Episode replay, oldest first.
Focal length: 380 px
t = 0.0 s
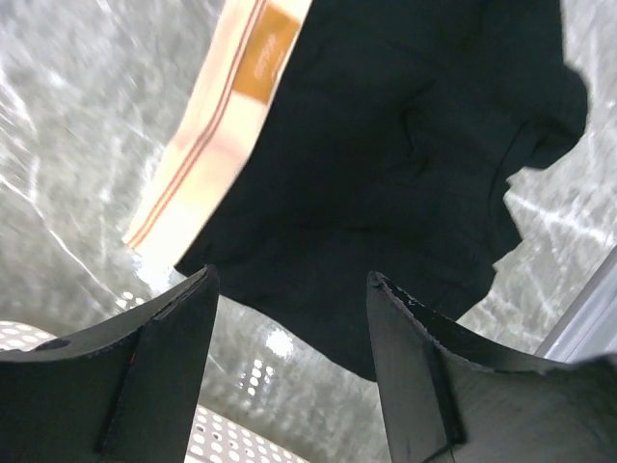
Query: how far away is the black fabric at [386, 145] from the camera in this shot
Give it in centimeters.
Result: Approx. 24.7 centimetres
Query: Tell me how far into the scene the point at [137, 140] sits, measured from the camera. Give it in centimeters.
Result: Approx. 23.9 centimetres
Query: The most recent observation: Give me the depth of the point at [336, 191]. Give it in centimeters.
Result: Approx. 24.8 centimetres
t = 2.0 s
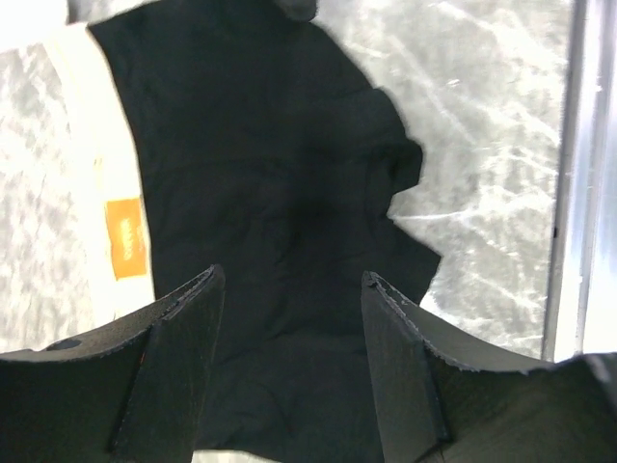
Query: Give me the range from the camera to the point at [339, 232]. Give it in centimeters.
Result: Approx. 23.8 centimetres
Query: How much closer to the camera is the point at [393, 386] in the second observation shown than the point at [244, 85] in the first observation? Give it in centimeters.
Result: 14.4 centimetres
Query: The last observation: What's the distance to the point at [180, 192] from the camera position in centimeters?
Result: Approx. 26.2 centimetres
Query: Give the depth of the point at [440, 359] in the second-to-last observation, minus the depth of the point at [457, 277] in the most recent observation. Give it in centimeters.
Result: -18.3 centimetres
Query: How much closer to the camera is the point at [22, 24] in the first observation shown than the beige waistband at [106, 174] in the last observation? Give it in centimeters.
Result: 4.6 centimetres
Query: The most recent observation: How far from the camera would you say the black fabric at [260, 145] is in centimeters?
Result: Approx. 25.3 centimetres
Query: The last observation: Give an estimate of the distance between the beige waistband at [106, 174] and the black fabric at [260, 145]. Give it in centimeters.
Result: Approx. 11.6 centimetres
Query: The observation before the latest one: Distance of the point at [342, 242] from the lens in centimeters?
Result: Approx. 25.3 centimetres
